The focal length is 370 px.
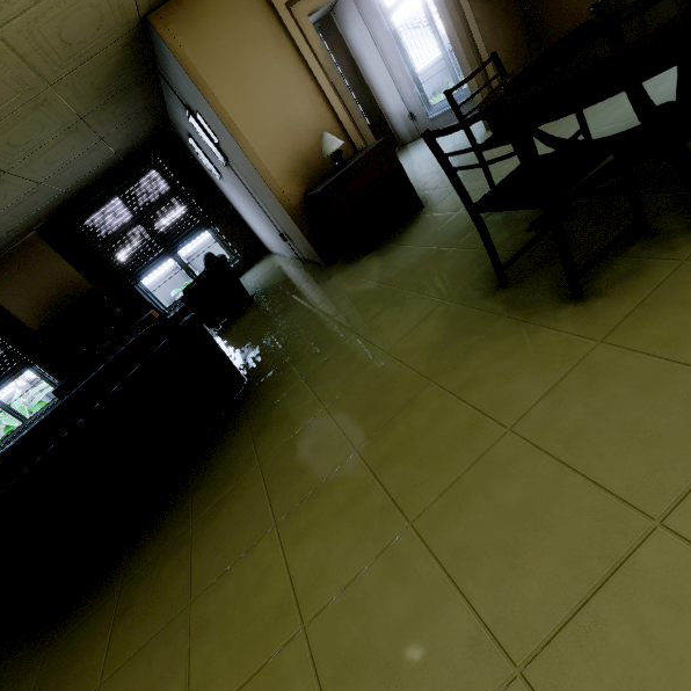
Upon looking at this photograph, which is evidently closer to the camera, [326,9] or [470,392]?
[470,392]

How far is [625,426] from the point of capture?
3.77ft

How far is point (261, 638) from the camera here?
4.39ft

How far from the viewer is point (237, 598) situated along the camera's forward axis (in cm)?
154

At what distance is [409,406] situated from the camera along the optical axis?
1.79m

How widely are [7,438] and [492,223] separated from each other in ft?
30.6

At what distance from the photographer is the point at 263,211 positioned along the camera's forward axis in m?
4.99

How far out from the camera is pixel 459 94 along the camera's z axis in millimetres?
6200

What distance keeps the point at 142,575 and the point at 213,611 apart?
0.76 metres

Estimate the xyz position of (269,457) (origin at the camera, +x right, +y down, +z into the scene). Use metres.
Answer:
(-0.44, 0.65, 2.17)

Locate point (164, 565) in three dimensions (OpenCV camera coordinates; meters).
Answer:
(-0.97, 1.18, 1.99)

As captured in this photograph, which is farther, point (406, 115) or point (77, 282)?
point (406, 115)

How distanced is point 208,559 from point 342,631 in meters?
0.93

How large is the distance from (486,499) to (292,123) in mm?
4080

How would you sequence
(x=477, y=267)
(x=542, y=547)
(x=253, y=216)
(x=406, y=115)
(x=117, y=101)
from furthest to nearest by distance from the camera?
(x=406, y=115)
(x=253, y=216)
(x=117, y=101)
(x=477, y=267)
(x=542, y=547)

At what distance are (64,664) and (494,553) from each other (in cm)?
223

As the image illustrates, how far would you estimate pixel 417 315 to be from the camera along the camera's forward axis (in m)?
2.38

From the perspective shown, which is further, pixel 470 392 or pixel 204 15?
pixel 204 15

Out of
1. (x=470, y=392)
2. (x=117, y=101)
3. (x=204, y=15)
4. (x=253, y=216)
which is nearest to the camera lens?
(x=470, y=392)

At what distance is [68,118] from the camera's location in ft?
13.1

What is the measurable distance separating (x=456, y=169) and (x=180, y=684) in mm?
2389

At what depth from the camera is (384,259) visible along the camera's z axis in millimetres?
3536

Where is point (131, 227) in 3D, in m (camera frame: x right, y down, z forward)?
(-4.05, -2.23, 7.03)
